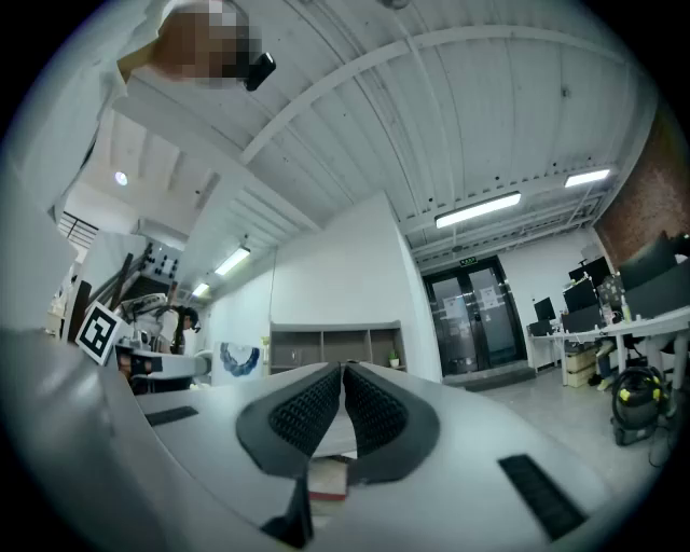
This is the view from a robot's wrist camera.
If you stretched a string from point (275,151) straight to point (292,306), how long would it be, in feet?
5.8

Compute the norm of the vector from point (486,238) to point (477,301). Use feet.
4.6

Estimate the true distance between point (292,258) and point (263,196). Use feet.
3.2

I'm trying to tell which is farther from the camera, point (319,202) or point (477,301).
point (477,301)

